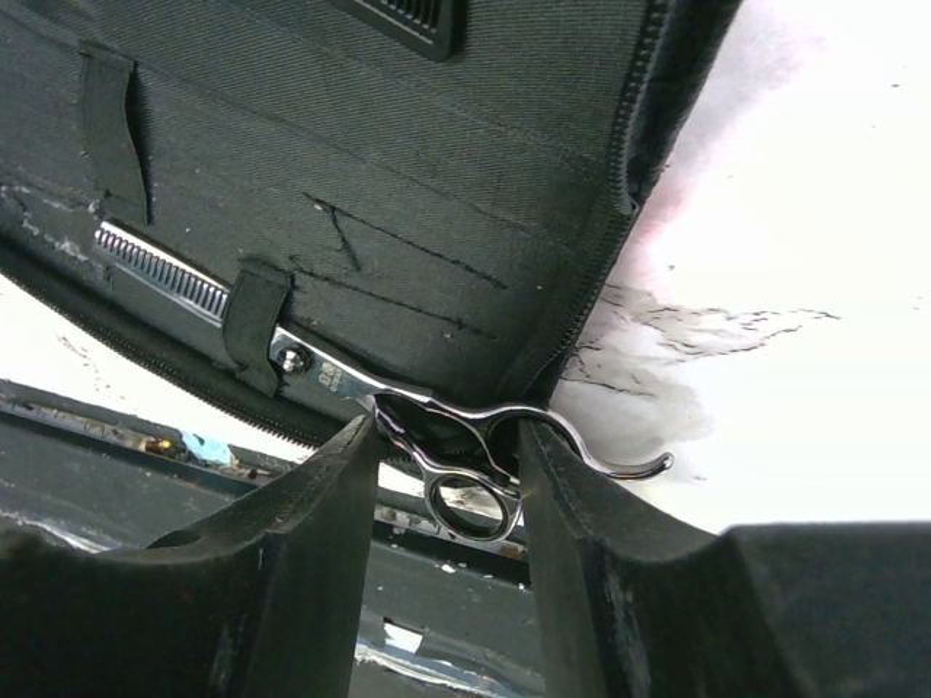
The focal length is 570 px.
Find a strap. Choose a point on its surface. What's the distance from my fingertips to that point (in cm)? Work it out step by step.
Where the fingertips would meet: at (446, 427), depth: about 14.9 cm
Strap: at (108, 71), depth: about 14.0 cm
Forward = object depth - fingertip depth = 14.0 - 14.9 = -0.9 cm
Right of the fingertips: about -8.4 cm
Down from the fingertips: about -8.9 cm
Total distance = sqrt(forward^2 + right^2 + down^2) = sqrt((-0.9)^2 + (-8.4)^2 + (-8.9)^2) = 12.3 cm
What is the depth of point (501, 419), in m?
0.147
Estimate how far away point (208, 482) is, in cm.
23.3
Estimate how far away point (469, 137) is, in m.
0.113
